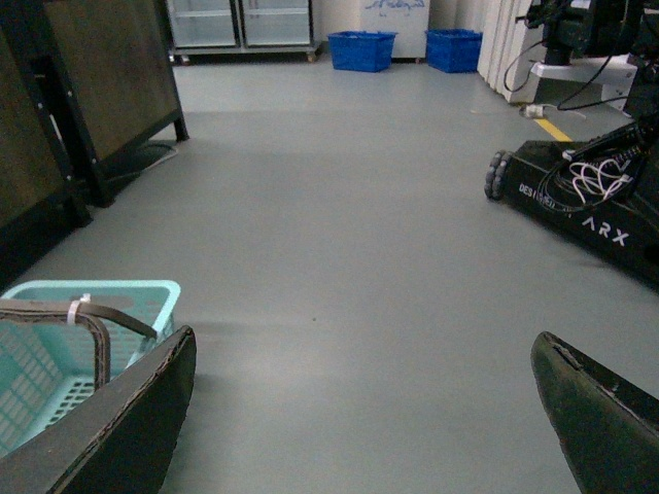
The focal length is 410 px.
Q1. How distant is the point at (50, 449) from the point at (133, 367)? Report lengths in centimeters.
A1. roughly 2.0 cm

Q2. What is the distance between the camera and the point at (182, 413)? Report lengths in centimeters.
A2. Maybe 9.1 cm.

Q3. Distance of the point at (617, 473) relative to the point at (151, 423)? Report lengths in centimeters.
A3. About 8.7 cm.

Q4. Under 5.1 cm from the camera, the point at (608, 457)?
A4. nope

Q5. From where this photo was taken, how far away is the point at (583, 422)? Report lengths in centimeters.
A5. The depth is 8.2 cm.

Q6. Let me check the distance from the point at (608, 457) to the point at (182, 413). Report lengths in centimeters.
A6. The distance is about 8.7 cm.

